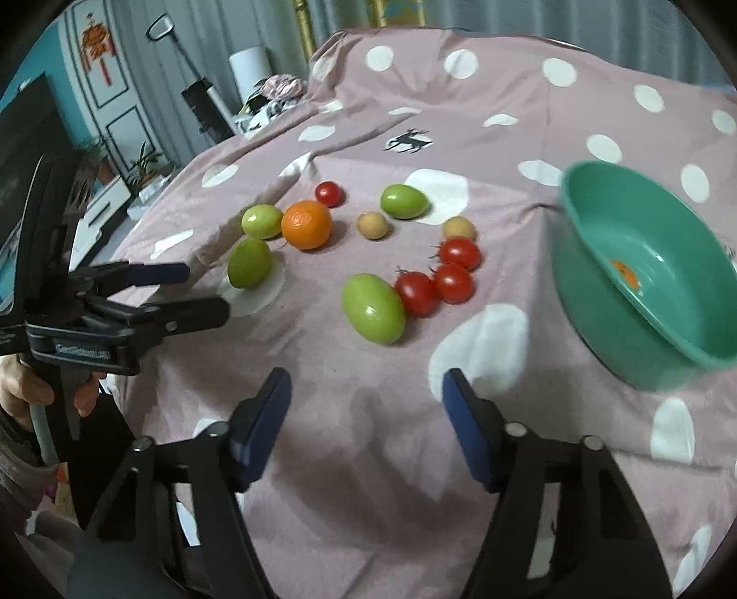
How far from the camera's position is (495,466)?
6.2cm

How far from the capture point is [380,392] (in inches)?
6.46

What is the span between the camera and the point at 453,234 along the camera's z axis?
222 millimetres

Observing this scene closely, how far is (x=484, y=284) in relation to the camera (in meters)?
0.192

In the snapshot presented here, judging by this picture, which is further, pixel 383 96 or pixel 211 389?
pixel 383 96

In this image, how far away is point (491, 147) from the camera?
0.341 metres

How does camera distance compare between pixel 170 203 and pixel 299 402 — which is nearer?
pixel 299 402

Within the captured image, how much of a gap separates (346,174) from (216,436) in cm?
29.9

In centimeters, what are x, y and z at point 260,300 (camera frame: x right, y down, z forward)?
(-9.2, -0.1, 22.6)

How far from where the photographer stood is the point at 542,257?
0.574 ft

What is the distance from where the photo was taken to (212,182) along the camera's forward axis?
400 mm

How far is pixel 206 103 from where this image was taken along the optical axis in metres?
0.948

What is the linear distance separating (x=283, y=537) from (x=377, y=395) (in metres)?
0.101

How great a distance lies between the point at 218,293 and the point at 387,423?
0.190 meters

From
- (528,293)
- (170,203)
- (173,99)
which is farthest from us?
(173,99)

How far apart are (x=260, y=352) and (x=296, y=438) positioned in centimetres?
7.3

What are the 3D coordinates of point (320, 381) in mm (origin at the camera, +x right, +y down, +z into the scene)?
(-32, 51, 174)

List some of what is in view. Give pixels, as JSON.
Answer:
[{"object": "green bowl", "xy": [645, 286]}]
